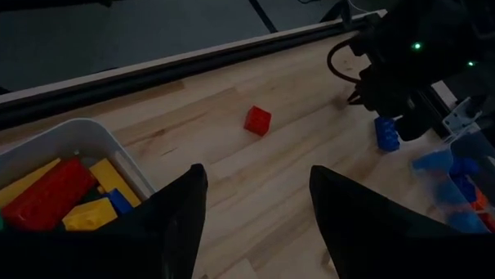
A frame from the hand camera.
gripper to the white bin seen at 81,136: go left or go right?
left
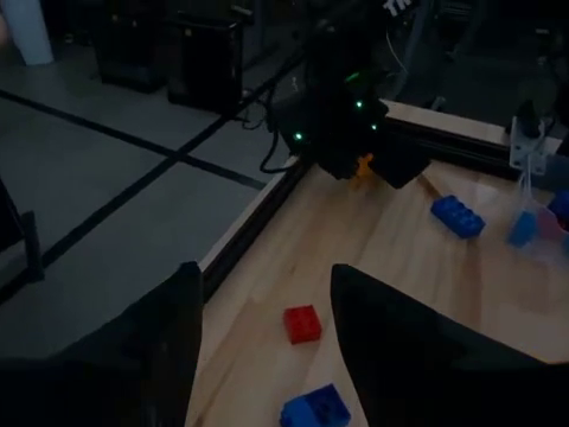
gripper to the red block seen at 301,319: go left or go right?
right
